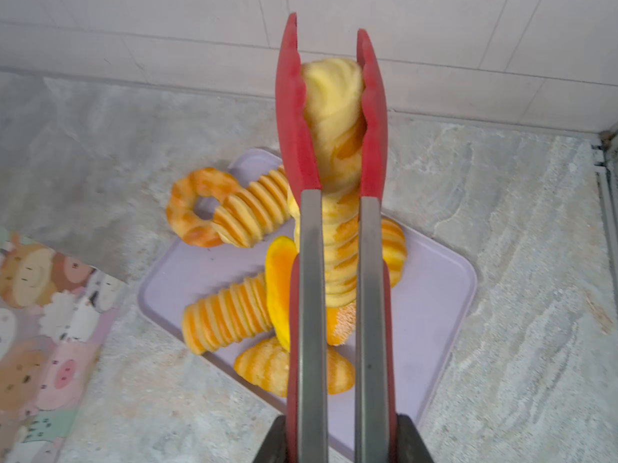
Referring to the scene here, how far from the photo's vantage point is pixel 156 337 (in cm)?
44.3

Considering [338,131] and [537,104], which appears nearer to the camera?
[338,131]

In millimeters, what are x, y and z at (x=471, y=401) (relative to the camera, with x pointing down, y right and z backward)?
(188, 192, -372)

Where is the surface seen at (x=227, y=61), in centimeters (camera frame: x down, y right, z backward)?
(-25.1, -12.5, -56.1)

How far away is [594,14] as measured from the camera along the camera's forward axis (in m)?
0.379

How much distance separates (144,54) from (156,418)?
0.510 m

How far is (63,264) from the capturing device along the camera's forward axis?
0.389 metres

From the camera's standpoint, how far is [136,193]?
52.9cm

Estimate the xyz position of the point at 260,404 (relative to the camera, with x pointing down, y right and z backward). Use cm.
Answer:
(19.1, -5.5, -39.8)

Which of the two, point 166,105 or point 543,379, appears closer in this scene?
point 543,379

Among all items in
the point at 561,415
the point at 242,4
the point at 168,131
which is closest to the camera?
the point at 561,415

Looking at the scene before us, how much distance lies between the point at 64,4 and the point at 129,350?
47.0 cm

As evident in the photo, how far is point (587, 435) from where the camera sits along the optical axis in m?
0.345

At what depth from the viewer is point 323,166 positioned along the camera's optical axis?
125 millimetres

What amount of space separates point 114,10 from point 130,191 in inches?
9.48

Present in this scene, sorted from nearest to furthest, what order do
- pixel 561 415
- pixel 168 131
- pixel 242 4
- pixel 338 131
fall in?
pixel 338 131 < pixel 561 415 < pixel 242 4 < pixel 168 131

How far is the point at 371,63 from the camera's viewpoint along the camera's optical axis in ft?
0.443

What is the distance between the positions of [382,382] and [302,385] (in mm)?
20

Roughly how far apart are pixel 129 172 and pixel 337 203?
0.508 meters

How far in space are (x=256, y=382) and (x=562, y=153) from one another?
535 millimetres

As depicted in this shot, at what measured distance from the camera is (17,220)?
20.91 inches

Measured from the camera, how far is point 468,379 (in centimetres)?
38.2

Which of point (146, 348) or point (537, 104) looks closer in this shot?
point (146, 348)
